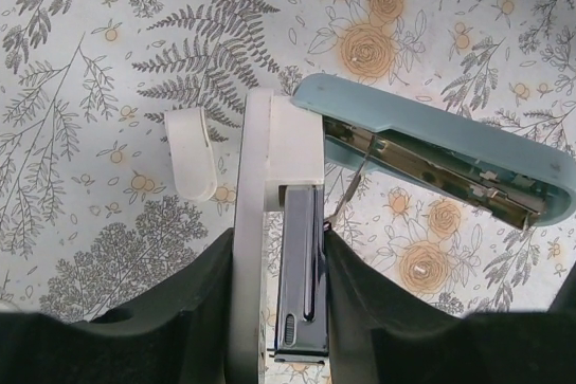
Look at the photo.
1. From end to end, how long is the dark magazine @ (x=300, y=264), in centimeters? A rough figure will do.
about 5 centimeters
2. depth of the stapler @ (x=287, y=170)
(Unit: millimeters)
about 135 millimeters
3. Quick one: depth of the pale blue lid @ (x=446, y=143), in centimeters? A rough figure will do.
about 14 centimeters
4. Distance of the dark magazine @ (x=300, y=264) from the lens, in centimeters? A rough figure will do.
about 12 centimeters
